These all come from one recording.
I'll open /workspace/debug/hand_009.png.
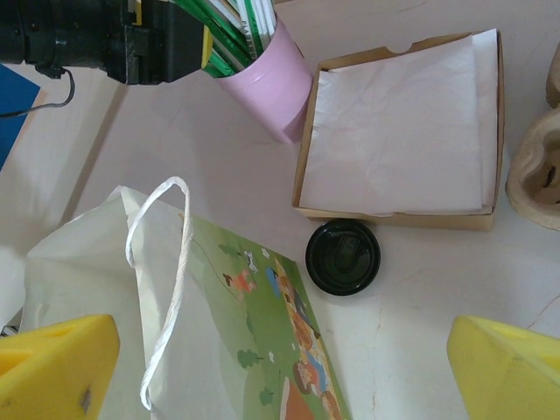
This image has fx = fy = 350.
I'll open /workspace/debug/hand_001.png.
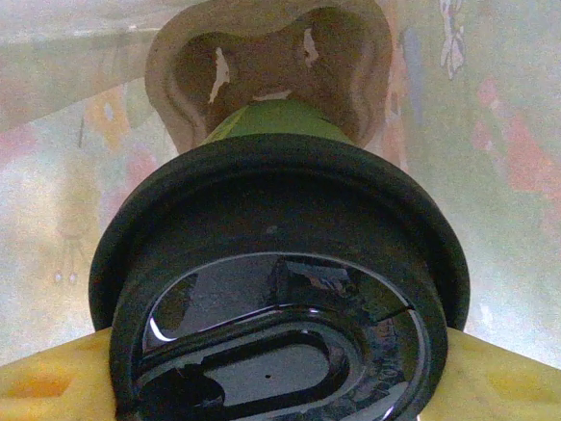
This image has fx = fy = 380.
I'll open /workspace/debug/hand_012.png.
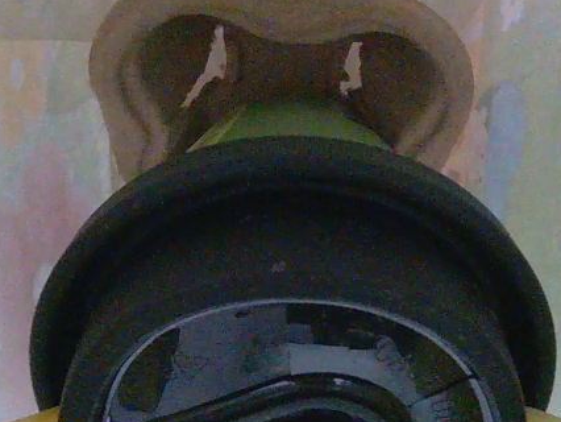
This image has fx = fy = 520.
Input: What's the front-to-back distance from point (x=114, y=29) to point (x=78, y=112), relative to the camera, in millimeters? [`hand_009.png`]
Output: 526 mm
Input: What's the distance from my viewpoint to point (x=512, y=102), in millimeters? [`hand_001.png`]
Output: 223 mm
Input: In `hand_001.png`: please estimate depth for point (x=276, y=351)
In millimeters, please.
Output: 78 mm
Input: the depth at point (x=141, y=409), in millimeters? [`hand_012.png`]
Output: 74 mm
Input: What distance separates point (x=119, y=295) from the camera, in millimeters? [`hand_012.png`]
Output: 74 mm
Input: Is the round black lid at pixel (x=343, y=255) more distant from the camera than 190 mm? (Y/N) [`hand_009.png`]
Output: Y
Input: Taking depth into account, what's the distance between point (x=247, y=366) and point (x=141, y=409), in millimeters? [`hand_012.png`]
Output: 17 mm
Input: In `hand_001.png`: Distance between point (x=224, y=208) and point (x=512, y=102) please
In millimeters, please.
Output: 220 mm
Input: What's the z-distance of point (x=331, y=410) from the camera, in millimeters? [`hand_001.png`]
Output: 87 mm
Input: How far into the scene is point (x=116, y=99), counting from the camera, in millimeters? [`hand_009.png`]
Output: 848 mm
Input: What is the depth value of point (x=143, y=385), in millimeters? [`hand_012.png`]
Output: 74 mm
